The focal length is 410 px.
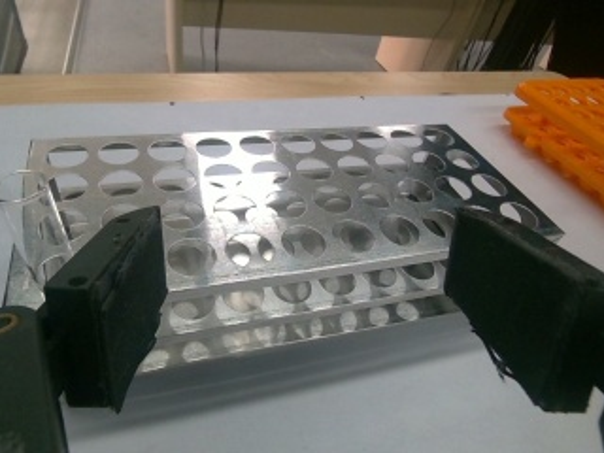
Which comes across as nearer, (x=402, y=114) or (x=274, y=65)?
(x=402, y=114)

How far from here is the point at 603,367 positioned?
72 mm

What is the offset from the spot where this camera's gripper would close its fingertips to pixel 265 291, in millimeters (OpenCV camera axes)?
(-15, 21, 67)

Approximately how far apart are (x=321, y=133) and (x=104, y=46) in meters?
2.109

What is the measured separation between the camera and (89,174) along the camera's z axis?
6.91 inches

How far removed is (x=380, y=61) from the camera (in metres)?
2.247

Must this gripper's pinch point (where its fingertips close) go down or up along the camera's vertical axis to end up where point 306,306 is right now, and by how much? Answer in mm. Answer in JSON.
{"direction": "down", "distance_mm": 29}

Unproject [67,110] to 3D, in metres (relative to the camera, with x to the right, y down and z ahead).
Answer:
(-0.201, -0.100, 0.332)

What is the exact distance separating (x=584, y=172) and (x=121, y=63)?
192.8 cm

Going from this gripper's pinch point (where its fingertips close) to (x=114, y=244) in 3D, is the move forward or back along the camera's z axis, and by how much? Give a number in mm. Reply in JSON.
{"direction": "back", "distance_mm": 38}

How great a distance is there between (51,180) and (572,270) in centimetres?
18.4

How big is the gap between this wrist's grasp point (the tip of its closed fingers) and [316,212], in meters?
0.073

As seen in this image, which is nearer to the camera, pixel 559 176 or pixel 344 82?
pixel 559 176

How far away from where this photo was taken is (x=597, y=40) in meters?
1.226

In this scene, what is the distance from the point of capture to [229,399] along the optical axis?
0.629ft

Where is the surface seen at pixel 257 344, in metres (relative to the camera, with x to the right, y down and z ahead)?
(-0.022, 0.057, 0.197)

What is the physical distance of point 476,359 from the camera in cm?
23.7

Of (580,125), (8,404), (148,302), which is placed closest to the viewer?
(8,404)

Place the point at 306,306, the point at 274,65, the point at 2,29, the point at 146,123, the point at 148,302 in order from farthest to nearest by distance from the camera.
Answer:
the point at 274,65 > the point at 2,29 > the point at 146,123 > the point at 306,306 > the point at 148,302

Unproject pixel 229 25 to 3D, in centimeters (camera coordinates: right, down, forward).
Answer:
(-25.0, -68.8, 138.1)

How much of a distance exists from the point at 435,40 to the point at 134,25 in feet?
5.088

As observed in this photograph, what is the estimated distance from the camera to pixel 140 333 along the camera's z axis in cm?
7.9

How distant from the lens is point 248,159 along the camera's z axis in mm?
205

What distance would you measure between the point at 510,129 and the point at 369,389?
353 mm

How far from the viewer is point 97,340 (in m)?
0.063

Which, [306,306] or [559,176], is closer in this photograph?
[306,306]

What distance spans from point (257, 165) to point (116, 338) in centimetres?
14.5
